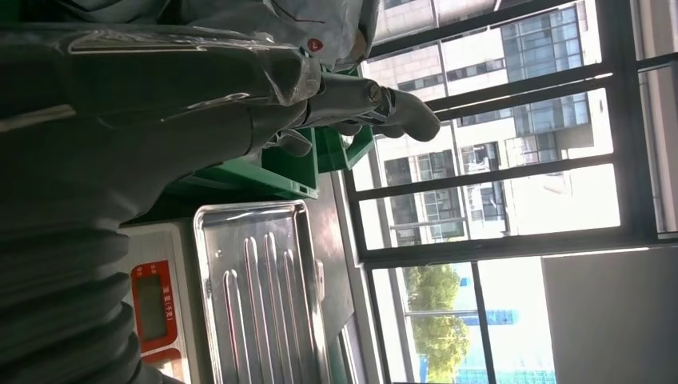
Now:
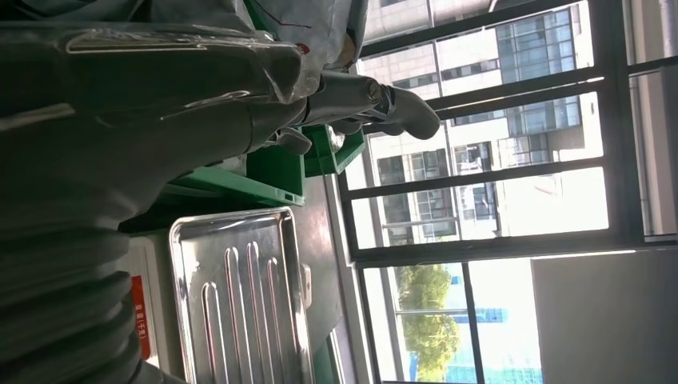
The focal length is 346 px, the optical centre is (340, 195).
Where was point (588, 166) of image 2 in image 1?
[597, 164]
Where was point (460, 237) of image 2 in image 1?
[468, 237]
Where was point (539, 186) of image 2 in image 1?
[548, 185]
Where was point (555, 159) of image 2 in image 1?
[563, 158]
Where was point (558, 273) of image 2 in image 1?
[569, 272]
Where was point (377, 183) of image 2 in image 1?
[384, 184]
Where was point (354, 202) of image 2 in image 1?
[361, 202]
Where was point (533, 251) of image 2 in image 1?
[544, 250]
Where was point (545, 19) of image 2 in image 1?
[551, 17]
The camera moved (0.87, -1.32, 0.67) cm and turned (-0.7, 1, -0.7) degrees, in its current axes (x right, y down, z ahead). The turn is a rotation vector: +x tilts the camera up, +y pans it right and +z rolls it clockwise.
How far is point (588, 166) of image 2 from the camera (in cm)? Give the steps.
Match in image 1: (597, 164)
Lens distortion: small
Corrected for the turn = (597, 164) rotated by (0.7, -1, 0.7) degrees = (588, 163)
Disparity in y = 163 − 166 = -3 px, too small to triangulate
Estimated depth ≈ 141.0 cm
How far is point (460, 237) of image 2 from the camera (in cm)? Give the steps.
Match in image 1: (468, 237)
Lens distortion: small
Corrected for the turn = (468, 237) rotated by (0.7, -1, 0.7) degrees = (461, 234)
Disparity in y = 234 − 237 = -3 px, too small to triangulate
Estimated depth ≈ 168.4 cm
